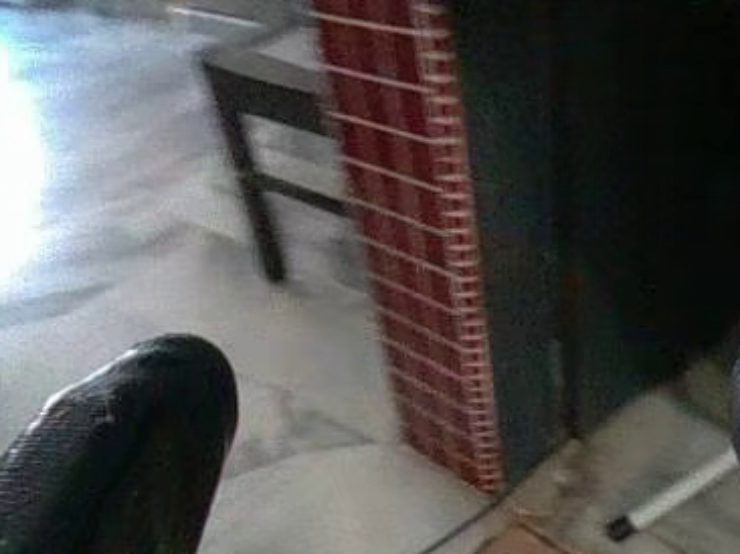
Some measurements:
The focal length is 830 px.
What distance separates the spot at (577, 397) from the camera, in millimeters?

1008

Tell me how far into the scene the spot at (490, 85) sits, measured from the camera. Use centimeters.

72.5

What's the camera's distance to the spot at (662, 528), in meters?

0.929

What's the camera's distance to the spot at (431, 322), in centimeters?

90.8

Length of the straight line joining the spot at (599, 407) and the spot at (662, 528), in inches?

7.1

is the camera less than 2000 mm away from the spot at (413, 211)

Yes.

